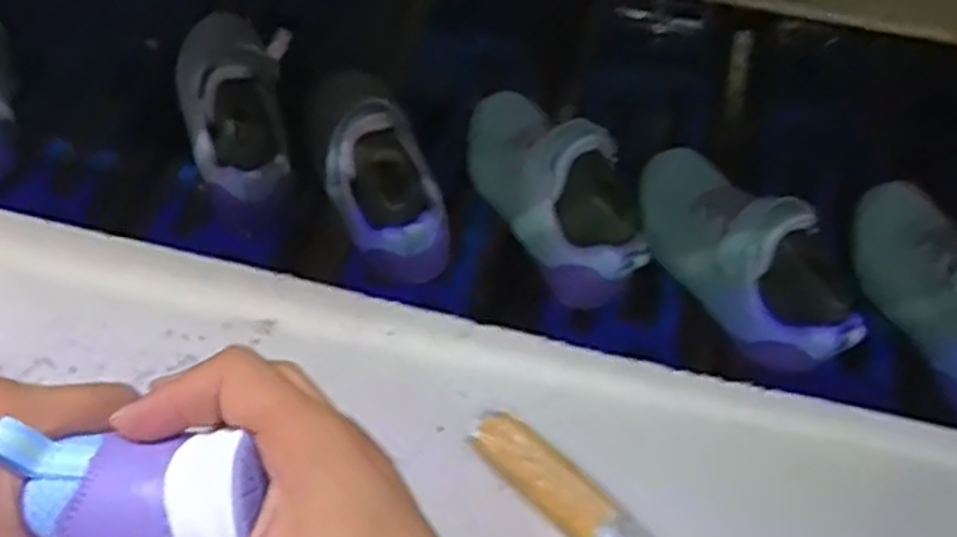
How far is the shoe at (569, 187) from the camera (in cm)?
56.7
